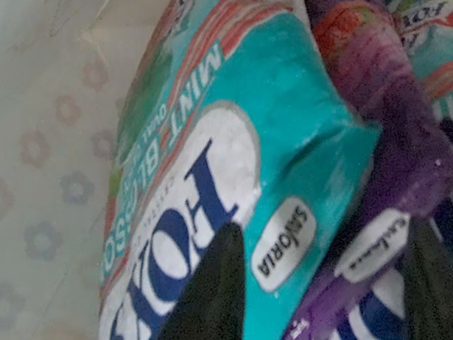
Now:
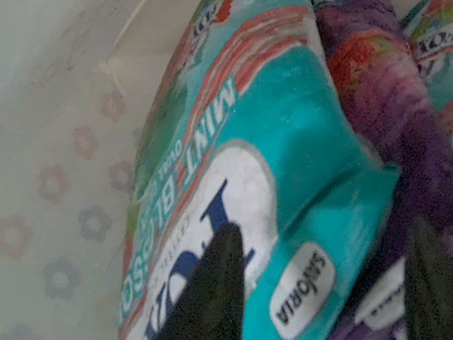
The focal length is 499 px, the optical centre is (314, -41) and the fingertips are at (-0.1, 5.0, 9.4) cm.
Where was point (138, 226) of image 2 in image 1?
[121, 188]
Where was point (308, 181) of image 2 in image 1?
[292, 139]
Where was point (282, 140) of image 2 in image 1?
[267, 101]
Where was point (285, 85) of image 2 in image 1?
[271, 49]
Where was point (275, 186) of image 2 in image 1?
[259, 144]
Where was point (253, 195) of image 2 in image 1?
[237, 153]
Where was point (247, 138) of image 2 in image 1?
[232, 99]
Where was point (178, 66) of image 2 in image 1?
[163, 34]
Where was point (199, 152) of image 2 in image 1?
[184, 114]
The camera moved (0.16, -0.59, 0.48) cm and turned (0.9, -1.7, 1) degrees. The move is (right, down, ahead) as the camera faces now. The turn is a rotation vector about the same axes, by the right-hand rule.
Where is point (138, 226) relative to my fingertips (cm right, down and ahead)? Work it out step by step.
Match in image 1: (121, 188)
Lens distortion: small, but non-square pixels can throw off triangulation
Depth ≈ 15.5 cm
Right of the camera ≈ -5.5 cm
Down from the camera ≈ 7.7 cm
From the fingertips = (right, down, depth) - fingertips = (-5.5, 7.7, 15.5) - (-0.1, 5.0, 9.4) = (-5.4, 2.7, 6.1) cm
If I closed now, would that point be between the fingertips? no
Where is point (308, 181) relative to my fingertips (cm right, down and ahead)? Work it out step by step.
Match in image 1: (292, 139)
Lens distortion: small, but non-square pixels can throw off triangulation
Depth ≈ 11.5 cm
Right of the camera ≈ -0.1 cm
Down from the camera ≈ 4.8 cm
From the fingertips = (right, down, depth) - fingertips = (-0.1, 4.8, 11.5) - (-0.1, 5.0, 9.4) = (0.0, -0.2, 2.1) cm
If I closed now, would that point be between the fingertips? no
